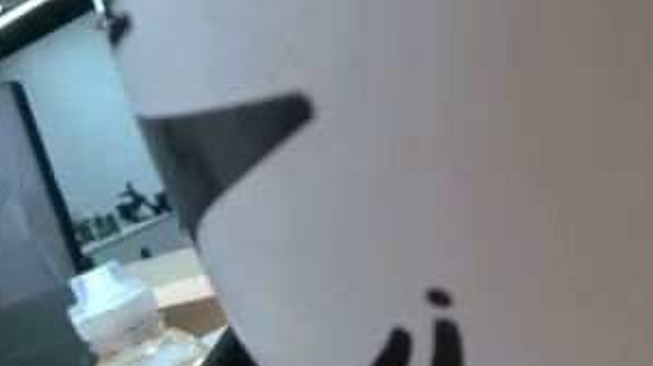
**Tell me the distance from the camera to the point at column 526, row 243.
(a) 1.1 centimetres (b) 2.3 centimetres (c) 0.6 centimetres (d) 4.6 centimetres**
d

**What is the direct line distance between the point at column 42, row 208 and the point at column 571, row 208?
(a) 96.8 centimetres (b) 64.8 centimetres**
b

**Between the point at column 137, row 347 and the point at column 432, row 74, what's the distance?
(a) 35.3 centimetres (b) 24.1 centimetres**
a

**Where along the depth axis is the point at column 211, row 122, counting from the camera?
(a) 5.3 centimetres (b) 9.7 centimetres**
a

**How much distance separates the camera from the point at column 432, row 74?
(a) 9.1 centimetres (b) 4.3 centimetres**
b

**I'm checking: the point at column 42, row 208 further than 100 centimetres from the camera?
(a) Yes (b) No**
b

**Distance from camera to the point at column 571, row 208: does it exceed 3 centimetres?
(a) Yes (b) No**
a

**Depth reading at the point at column 137, row 347?
(a) 55.5 centimetres (b) 16.6 centimetres (c) 24.8 centimetres (d) 37.1 centimetres**
d

